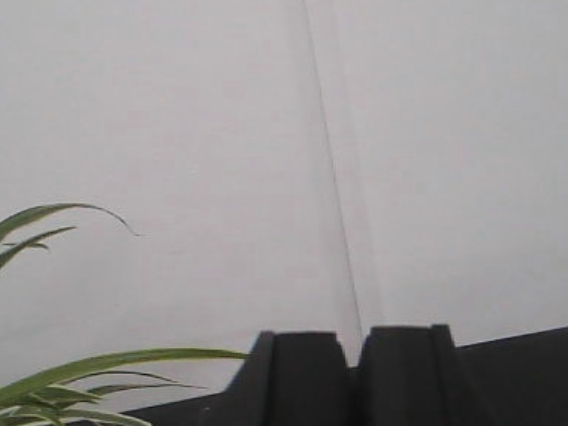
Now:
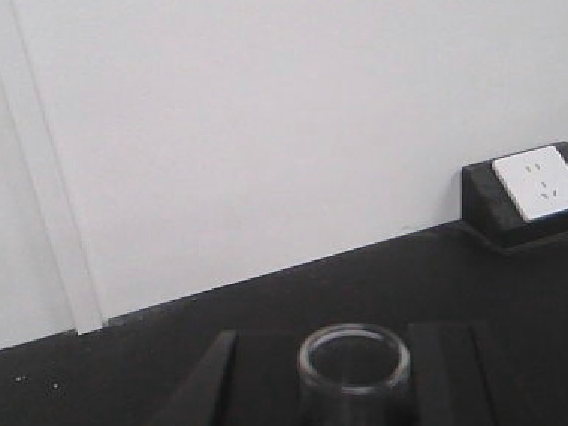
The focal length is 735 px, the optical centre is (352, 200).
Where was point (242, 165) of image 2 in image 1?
[523, 225]
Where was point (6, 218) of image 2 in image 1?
[321, 260]
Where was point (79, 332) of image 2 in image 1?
hidden
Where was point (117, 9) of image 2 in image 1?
[425, 84]
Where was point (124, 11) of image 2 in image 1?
[431, 85]
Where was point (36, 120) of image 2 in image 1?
[353, 177]
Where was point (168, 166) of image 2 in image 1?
[455, 222]
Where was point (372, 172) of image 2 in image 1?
out of view
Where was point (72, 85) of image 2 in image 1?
[383, 149]
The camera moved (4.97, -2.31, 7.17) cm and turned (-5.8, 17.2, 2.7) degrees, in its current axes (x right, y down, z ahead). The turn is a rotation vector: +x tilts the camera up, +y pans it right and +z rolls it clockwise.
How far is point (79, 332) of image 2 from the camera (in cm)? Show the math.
Same point in image 1: hidden, so can't triangulate
Estimated depth ≈ 72.6 cm
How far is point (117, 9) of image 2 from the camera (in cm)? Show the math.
Same point in image 1: (425, 84)
Lens distortion: small
Corrected for the turn = (425, 84) rotated by (5.8, -17.2, -2.7) degrees = (193, 5)
Disparity in x = 193 − 117 = 76 px
Pixels from centre = 193 − 352 = -159 px
Depth = (focal length × move right − pixels from centre × move ahead) / disparity = (735 × 4.97 − (-159) × 7.17) / 76 = (3652.95 − (-1140.03)) / 76 = 4792.98 / 76 = 63.1 cm
